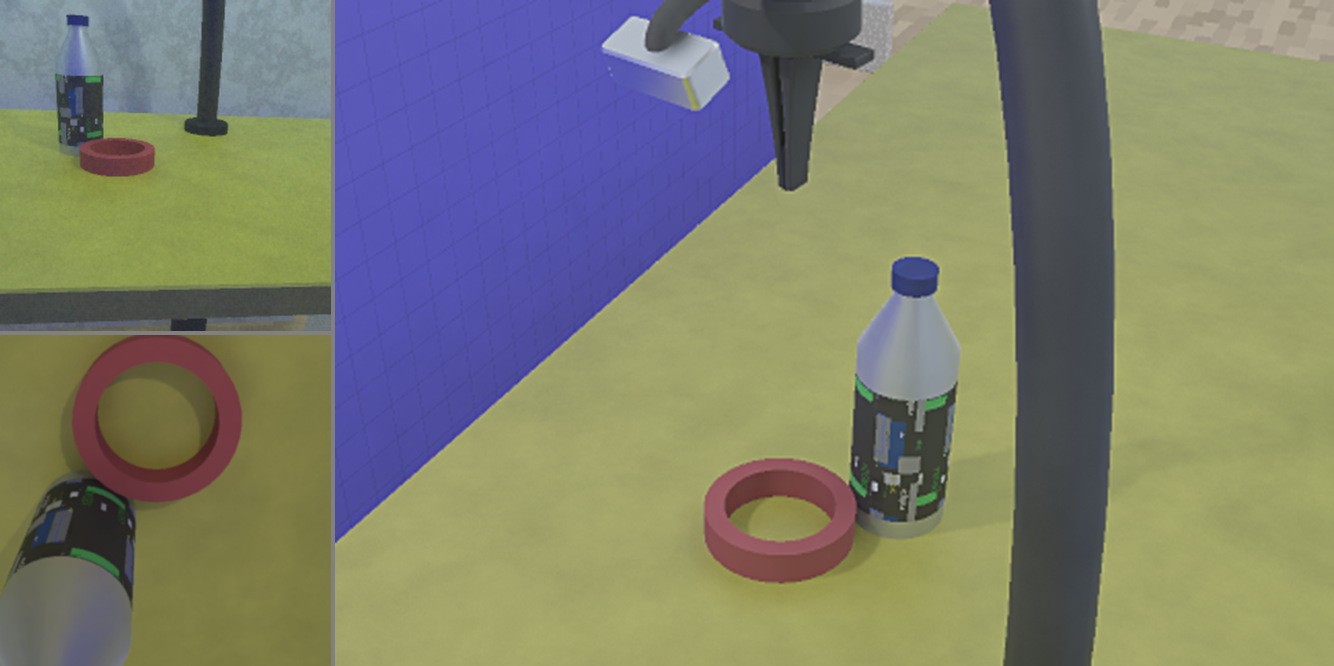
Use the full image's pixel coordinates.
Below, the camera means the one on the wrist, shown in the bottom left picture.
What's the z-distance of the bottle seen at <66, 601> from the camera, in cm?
24.6 cm
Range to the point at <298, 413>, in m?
0.364 m
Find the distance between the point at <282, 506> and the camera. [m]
0.391 m
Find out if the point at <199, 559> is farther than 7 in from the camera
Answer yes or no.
Yes
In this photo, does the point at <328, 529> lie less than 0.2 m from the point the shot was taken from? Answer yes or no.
No
